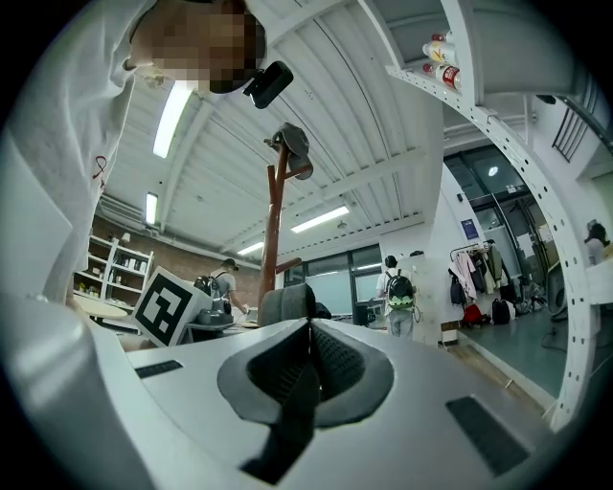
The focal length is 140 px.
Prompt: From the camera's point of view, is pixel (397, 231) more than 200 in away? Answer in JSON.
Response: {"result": false}

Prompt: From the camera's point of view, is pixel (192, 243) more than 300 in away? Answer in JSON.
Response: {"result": false}

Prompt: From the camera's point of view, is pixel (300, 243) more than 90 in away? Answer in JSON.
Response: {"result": true}

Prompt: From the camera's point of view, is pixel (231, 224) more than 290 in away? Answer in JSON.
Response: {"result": false}

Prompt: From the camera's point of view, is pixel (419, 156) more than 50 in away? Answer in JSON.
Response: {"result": true}

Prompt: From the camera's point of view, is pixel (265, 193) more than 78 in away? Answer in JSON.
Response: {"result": true}

